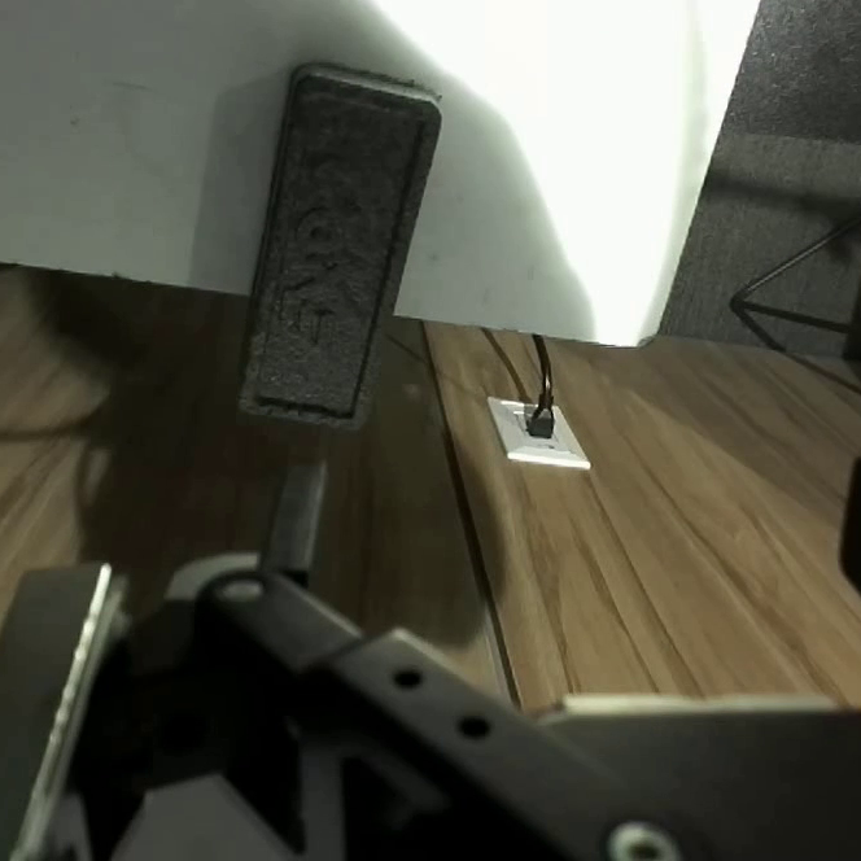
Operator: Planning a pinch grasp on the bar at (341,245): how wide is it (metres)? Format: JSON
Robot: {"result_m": 0.05}
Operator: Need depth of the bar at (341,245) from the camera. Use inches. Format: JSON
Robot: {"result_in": 13}
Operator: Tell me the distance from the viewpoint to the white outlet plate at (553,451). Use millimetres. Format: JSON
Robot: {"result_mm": 993}
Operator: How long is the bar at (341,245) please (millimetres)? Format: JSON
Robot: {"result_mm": 132}
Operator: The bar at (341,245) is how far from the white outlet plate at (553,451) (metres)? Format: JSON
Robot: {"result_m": 0.68}
